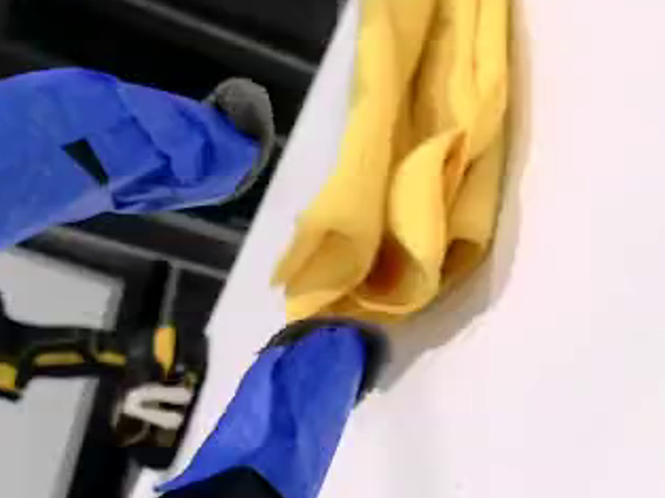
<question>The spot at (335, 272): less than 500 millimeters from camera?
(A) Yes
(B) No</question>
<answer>A</answer>
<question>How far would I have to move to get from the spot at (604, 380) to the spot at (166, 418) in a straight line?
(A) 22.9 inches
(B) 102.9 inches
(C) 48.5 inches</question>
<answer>A</answer>
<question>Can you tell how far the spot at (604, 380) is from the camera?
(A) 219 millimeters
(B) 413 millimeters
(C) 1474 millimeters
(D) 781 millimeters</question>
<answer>A</answer>
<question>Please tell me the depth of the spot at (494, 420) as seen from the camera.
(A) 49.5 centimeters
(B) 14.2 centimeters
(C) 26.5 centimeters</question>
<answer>C</answer>
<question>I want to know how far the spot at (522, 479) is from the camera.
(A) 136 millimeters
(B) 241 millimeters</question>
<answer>B</answer>
